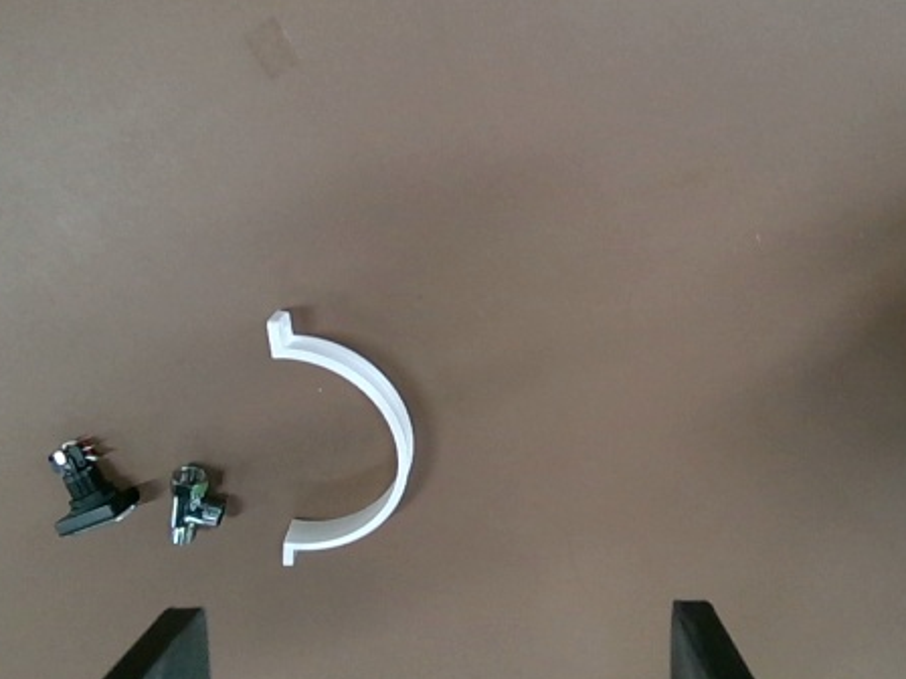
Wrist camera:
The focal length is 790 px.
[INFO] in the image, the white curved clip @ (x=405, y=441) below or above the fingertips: above
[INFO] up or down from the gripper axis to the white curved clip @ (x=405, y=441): down
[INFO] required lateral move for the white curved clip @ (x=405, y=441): left
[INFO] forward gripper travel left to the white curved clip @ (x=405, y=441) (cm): 36.9
